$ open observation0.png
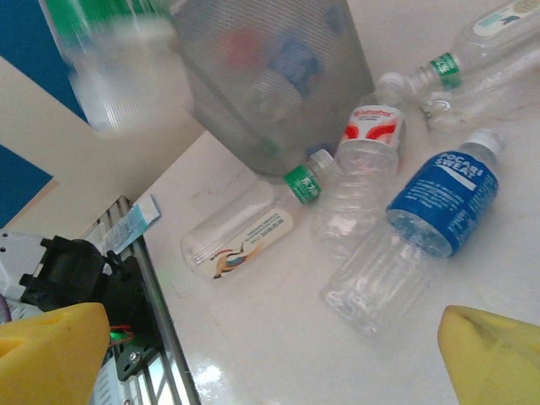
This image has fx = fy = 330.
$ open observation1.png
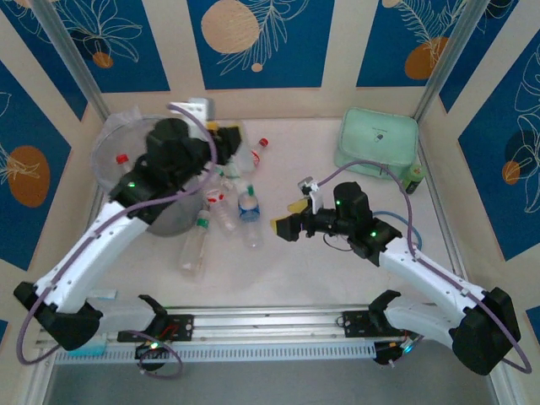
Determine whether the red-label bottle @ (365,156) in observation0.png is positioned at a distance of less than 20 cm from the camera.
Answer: No.
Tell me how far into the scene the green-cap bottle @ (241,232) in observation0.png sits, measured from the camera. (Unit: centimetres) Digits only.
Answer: 37.2
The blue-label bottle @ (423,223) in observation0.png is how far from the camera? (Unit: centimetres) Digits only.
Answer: 25.4
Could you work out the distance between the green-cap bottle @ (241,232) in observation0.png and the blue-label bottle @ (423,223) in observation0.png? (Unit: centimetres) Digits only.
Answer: 19.1
